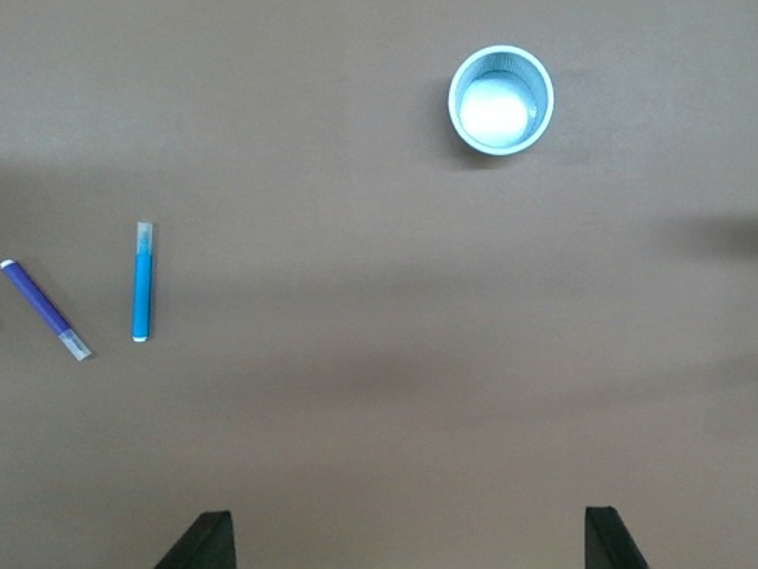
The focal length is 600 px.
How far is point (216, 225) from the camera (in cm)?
63.0
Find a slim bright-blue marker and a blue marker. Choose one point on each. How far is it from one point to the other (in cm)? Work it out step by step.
Slim bright-blue marker: at (143, 246), depth ≈ 63.2 cm
Blue marker: at (13, 269), depth ≈ 63.6 cm
Difference across the image ≈ 14.7 cm
Depth difference = 63.6 − 63.2 = 0.4 cm
Total distance = √(difference across the image² + depth difference²) = √(14.7² + 0.4²) = 14.7 cm
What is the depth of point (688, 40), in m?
0.577
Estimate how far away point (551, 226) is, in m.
0.619
